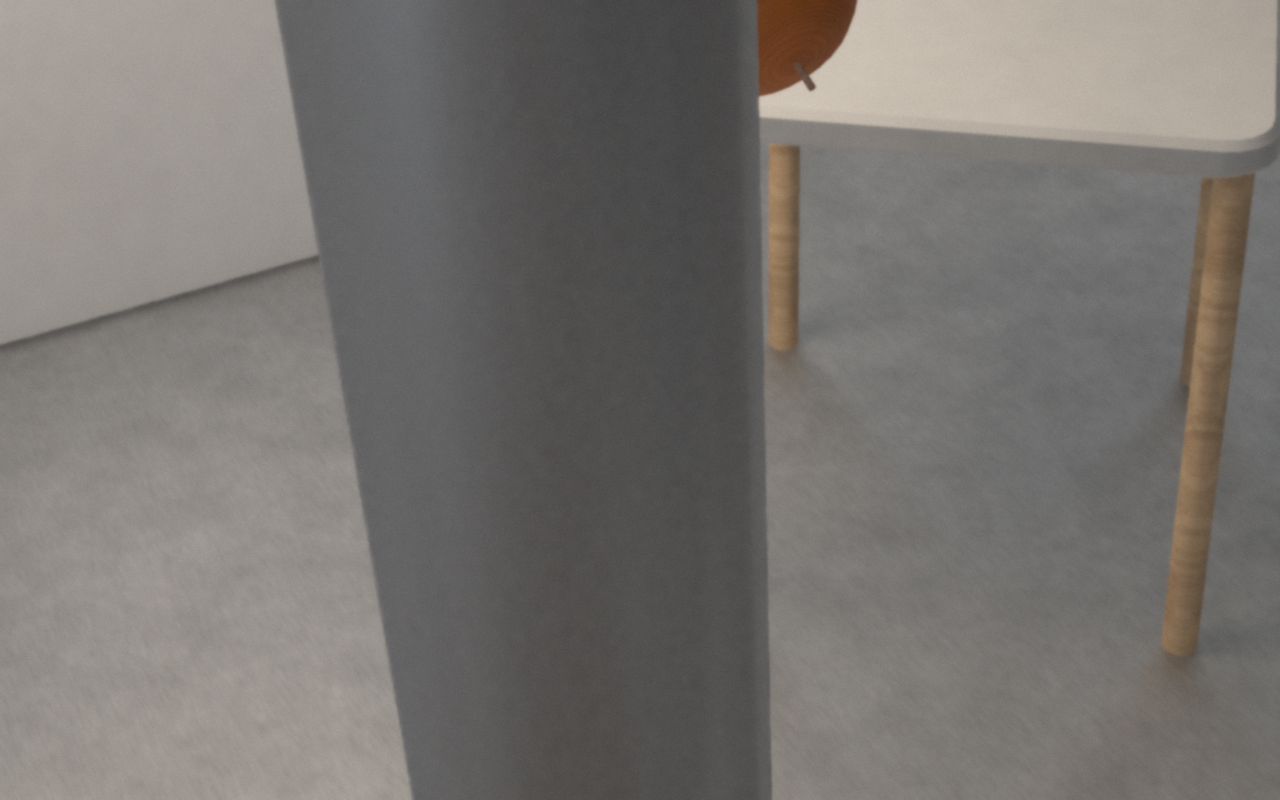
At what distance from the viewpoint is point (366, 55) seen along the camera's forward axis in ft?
1.14

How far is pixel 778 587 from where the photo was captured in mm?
2122

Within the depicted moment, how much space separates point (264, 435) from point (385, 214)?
6.490 ft

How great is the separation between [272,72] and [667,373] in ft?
6.92

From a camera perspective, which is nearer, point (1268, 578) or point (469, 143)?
point (469, 143)

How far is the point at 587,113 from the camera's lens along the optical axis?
0.35 m

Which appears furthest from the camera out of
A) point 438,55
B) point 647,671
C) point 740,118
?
point 647,671

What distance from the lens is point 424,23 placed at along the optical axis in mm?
340

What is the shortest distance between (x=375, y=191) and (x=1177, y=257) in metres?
2.24

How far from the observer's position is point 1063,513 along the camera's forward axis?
2194 mm

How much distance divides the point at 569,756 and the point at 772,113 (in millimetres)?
1424

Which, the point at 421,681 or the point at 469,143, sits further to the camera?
the point at 421,681

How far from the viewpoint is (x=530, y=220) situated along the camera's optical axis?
14.23 inches

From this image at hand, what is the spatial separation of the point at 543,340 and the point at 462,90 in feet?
0.15

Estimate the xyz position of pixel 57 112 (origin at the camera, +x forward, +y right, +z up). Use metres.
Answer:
(2.359, -0.532, 0.263)

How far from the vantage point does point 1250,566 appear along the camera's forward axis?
212.8 centimetres

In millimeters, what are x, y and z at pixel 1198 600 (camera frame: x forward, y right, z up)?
(2010, 435, -156)

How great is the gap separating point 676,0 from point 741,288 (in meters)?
0.06

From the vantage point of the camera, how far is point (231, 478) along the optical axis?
226.9 cm

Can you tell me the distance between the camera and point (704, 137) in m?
0.37

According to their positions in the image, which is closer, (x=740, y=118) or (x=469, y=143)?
(x=469, y=143)

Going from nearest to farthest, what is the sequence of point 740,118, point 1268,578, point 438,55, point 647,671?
point 438,55 → point 740,118 → point 647,671 → point 1268,578

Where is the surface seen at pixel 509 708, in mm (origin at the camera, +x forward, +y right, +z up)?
(435, -22, -52)
